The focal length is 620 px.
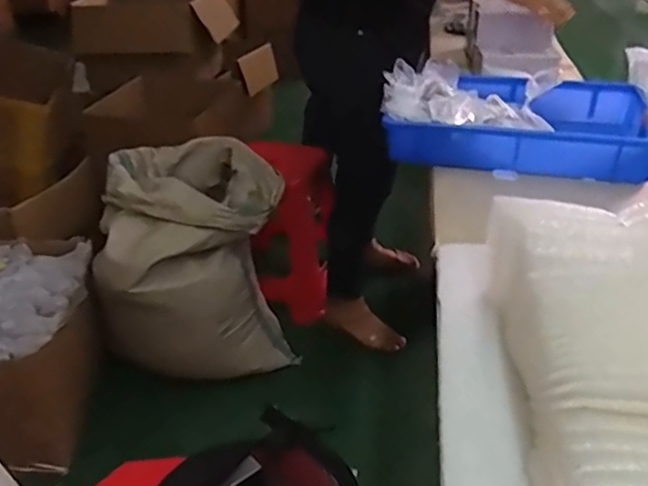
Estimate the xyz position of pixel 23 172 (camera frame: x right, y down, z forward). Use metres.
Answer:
(-0.800, -0.188, 1.632)

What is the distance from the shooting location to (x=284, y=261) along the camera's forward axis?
6.272 ft

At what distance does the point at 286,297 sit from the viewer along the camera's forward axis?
1924 millimetres

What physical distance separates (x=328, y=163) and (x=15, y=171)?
84.8 cm

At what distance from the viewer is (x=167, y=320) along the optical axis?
1.485 metres

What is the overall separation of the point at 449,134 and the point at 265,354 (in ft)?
2.889

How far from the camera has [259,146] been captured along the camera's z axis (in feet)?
6.213

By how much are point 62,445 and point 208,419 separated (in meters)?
0.331

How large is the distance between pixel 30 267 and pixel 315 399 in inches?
31.27

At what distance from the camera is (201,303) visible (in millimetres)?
1507

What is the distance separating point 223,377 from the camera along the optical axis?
160.2cm

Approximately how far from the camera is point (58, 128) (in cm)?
166.8

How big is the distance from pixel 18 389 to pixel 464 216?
96.8cm

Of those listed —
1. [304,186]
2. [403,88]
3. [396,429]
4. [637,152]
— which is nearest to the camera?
[637,152]

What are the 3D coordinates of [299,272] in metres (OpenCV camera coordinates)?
(-0.074, 0.091, 1.908)

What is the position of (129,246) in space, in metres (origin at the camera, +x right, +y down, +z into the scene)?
(-0.442, 0.007, 1.401)

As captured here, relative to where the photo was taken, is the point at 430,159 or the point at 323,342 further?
the point at 323,342

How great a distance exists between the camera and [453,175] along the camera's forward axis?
1022 mm

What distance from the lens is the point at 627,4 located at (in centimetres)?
233.3

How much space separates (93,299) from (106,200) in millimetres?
262

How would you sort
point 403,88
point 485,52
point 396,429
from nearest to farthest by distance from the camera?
1. point 403,88
2. point 485,52
3. point 396,429

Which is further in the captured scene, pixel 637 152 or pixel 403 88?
pixel 403 88

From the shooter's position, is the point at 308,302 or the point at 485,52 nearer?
the point at 485,52
